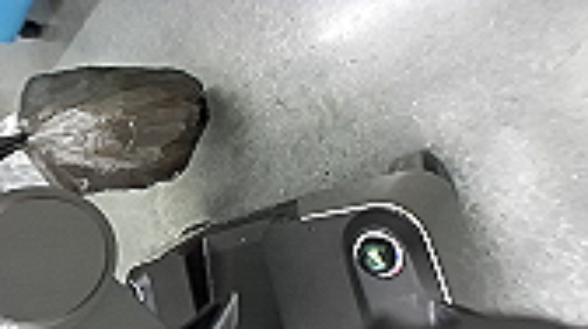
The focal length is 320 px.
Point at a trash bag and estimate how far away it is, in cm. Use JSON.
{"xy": [113, 120], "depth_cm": 58.3}
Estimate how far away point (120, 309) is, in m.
0.282
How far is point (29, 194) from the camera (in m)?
0.260
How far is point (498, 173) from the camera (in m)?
0.514
